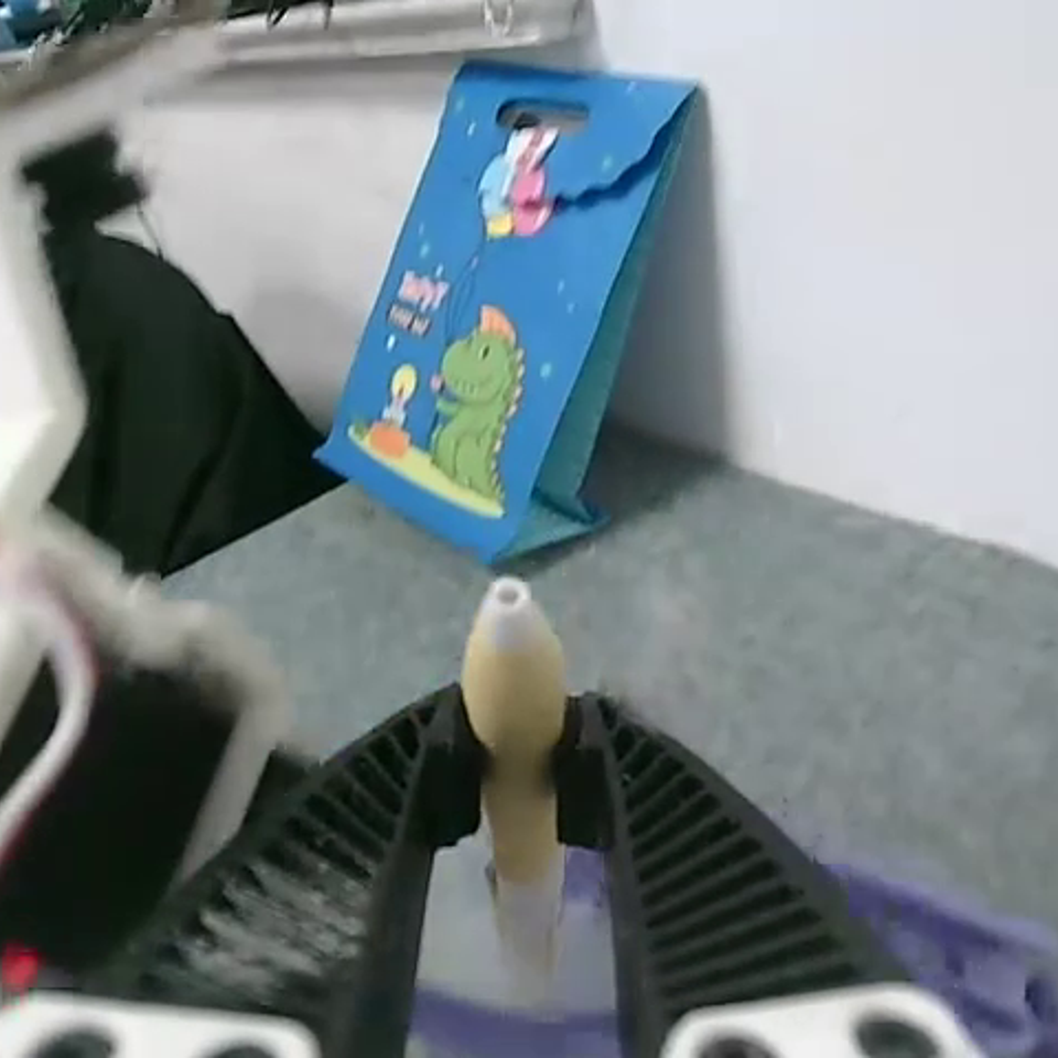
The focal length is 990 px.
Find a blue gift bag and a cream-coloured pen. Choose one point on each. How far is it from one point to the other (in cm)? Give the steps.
Blue gift bag: pixel (501, 309), depth ≈ 58.9 cm
Cream-coloured pen: pixel (514, 684), depth ≈ 11.8 cm
Gap across the image ≈ 15.5 cm
Depth gap = 58.9 − 11.8 = 47.1 cm
Distance = √(gap across the image² + depth gap²) = √(15.5² + 47.1²) = 49.6 cm
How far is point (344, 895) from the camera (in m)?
0.09
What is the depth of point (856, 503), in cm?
55.2
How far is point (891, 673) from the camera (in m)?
0.43
